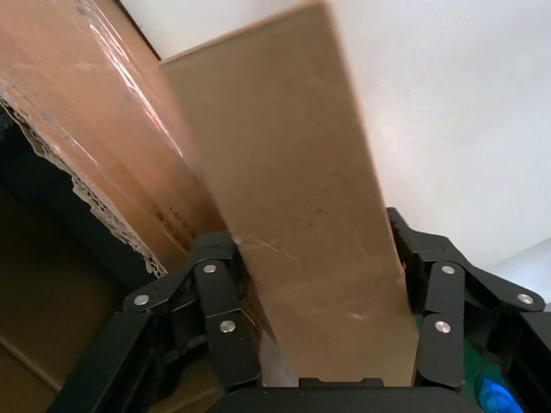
[request] From the camera's point of view, is pixel [82, 373] or the small box at [285, 171] farther away?
[reply] small box at [285, 171]
[request] How far is pixel [165, 46] away from the small box at [285, 171] (cm)?
[reply] 19.1
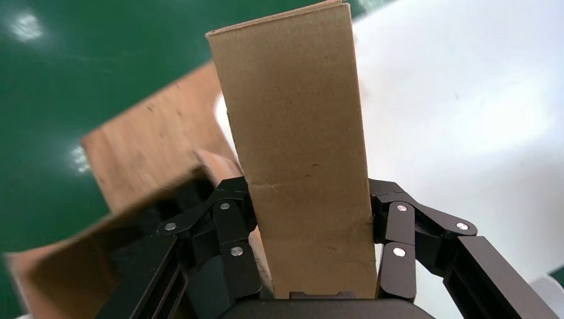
[request] From the camera's point of view, is pixel [382, 116] or the small box at [299, 153] farther away?
[reply] pixel [382, 116]
[request] How far is pixel [303, 23] away from the small box at [299, 153] (cm)?
[reply] 5.0
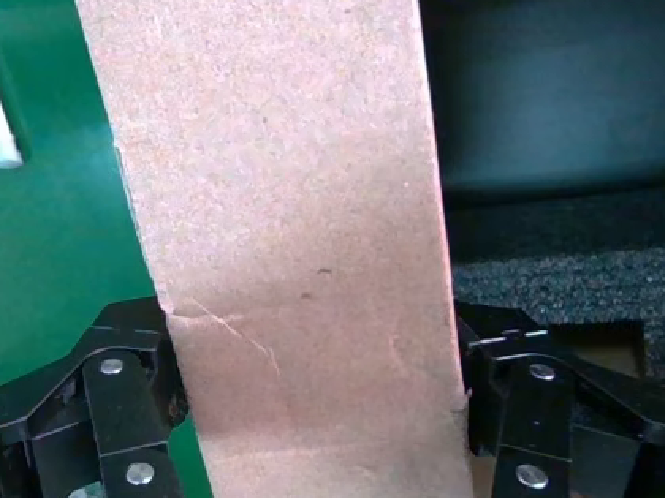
[request] From the camera's point of view, is pixel [578, 43] or the small box at [290, 176] farther away?
[reply] pixel [578, 43]
[request] How far is pixel [301, 249] away from the small box at [290, 176] (cm)?
[reply] 1.4
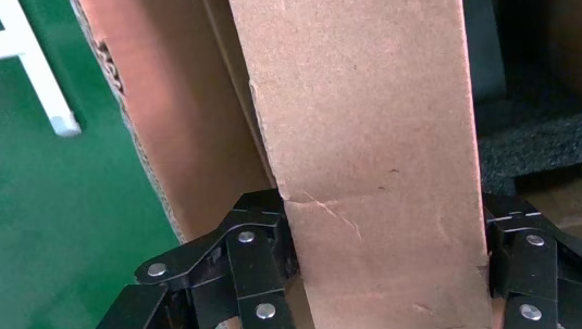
[request] From the camera's point of view, is the small box at [367, 96] or pixel [22, 215] farther away?
[reply] pixel [22, 215]
[request] How far is the small box at [367, 96] away from pixel [496, 162] (cm)?
[reply] 30.6
